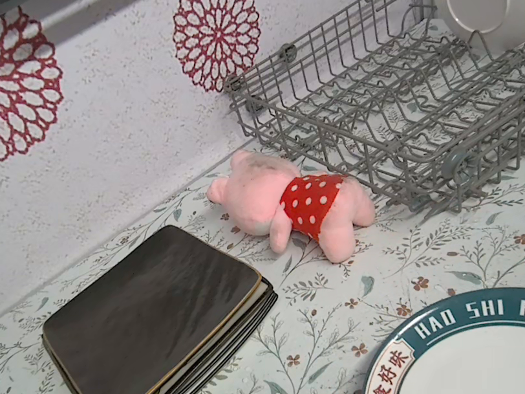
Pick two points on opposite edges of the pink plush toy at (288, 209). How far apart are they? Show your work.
True size ≈ 9.3 cm
Opposite edges: (277, 253), (299, 173)
Apparent size = √((299 - 277)² + (253 - 173)²) = 83 px
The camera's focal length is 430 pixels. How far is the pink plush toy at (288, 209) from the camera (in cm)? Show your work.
Distance = focal length × true size / apparent size = 430 × 9.3 / 83 = 48.2 cm
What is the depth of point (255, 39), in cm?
77.5
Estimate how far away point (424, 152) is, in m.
0.576
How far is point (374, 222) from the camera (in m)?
0.518
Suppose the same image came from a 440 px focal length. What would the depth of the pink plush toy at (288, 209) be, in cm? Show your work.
Distance = focal length × true size / apparent size = 440 × 9.3 / 83 = 49.3 cm
